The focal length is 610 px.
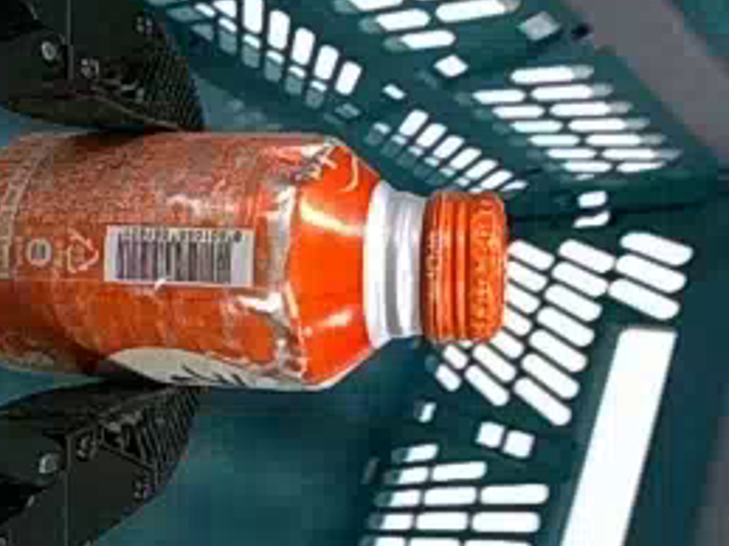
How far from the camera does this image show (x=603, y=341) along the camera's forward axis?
0.292 m

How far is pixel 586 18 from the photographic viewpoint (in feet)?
0.655

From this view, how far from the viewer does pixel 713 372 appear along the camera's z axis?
0.781 ft

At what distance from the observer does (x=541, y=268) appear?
0.349m

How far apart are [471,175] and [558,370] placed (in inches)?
5.03

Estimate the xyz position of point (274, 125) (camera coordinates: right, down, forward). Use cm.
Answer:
(-5.3, -8.9, 37.2)

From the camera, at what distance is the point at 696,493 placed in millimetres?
225

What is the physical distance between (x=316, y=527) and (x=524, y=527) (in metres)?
0.151

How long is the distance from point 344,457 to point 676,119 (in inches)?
11.08

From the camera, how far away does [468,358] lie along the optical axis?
1.214ft

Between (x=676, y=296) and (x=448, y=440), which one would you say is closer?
(x=676, y=296)

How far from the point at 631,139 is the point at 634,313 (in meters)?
0.084

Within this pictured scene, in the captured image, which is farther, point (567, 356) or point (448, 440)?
point (448, 440)

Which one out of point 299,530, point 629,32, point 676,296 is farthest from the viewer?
point 299,530

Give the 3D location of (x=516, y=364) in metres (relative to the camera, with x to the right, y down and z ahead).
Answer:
(0.086, 0.051, 0.336)

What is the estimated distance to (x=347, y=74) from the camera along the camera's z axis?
1.007ft

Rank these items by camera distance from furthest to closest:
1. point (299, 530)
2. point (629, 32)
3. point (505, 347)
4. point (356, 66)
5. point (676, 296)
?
point (299, 530), point (505, 347), point (356, 66), point (676, 296), point (629, 32)

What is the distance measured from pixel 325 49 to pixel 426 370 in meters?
0.212

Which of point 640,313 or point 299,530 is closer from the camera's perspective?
point 640,313

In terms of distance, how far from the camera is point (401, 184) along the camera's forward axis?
408 millimetres

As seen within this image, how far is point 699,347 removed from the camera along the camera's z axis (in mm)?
247

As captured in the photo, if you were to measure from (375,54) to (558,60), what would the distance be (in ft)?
0.287

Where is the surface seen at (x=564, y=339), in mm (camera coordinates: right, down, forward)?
(106, 35, 315)
